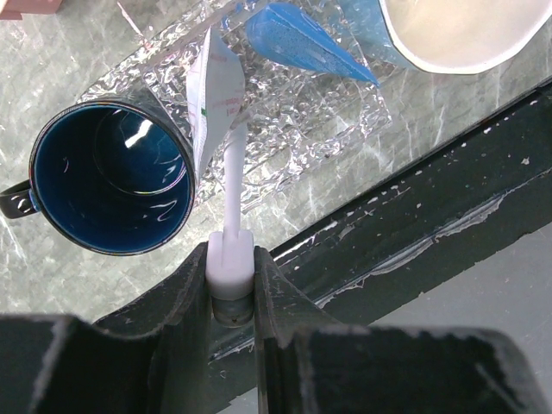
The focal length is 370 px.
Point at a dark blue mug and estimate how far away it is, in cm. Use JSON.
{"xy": [108, 185], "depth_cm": 27.2}
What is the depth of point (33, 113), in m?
0.271
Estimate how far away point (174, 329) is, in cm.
6.9
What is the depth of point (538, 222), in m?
0.328
